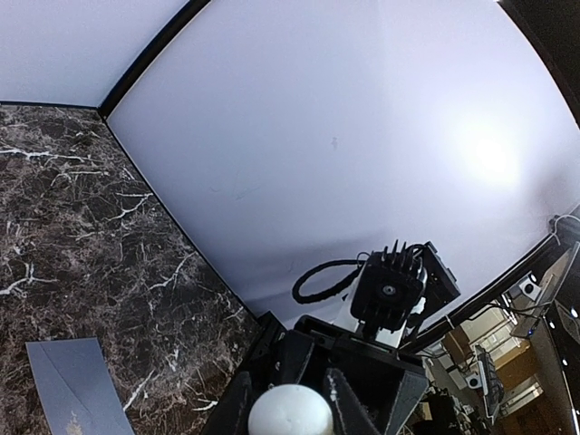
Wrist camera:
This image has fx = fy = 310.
(1) How far back from the lens is the point at <358, 252>, in millimetres? Spell it out.
Solution: Six hundred ninety-four millimetres
(2) Depth of the point at <60, 172> from the viewer, in millimetres? Spell it out.
Solution: Four hundred eighty-one millimetres
(3) From where this photo was taken, how far away is the point at <525, 82>, in millimetres? Spell it out.
Solution: Five hundred seventeen millimetres
(4) Estimate the distance from the camera to the point at <31, 236>. I need it in millimetres. Spell it out.
Solution: Three hundred sixty-one millimetres
(5) what is distance of the point at <490, 199> to the camera
I need it in millimetres. Spell it out.
Solution: Five hundred ninety-six millimetres
(6) Let me know the depth of the point at <316, 265>. I need it in millimetres. Spell it out.
Solution: Seven hundred twenty-two millimetres
(7) Quick check: how far is the point at <444, 398> from the point at <490, 199>, in millimetres? Spell it out.
Solution: Three thousand three hundred ninety-four millimetres
(8) For the log: distance between the point at <358, 252> and the point at <60, 172>, in millimetres? Spell it out.
Solution: Six hundred fifty-one millimetres
